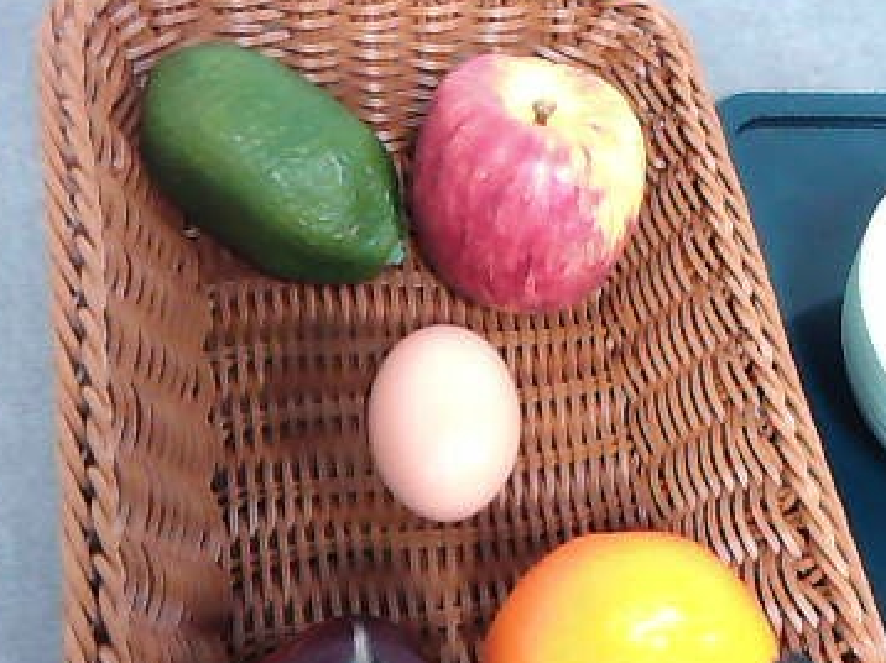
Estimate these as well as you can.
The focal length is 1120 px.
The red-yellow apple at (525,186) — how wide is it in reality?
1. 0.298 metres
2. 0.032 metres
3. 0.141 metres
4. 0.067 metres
4
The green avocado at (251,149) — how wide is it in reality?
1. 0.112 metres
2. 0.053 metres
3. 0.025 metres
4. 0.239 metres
2
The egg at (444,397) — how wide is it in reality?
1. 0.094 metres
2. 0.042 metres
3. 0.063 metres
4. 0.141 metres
2
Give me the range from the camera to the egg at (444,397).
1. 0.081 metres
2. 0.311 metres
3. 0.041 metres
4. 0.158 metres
2
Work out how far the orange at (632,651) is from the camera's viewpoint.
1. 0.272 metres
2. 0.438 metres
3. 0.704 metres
1
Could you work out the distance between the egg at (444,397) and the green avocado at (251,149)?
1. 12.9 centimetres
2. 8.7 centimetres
2
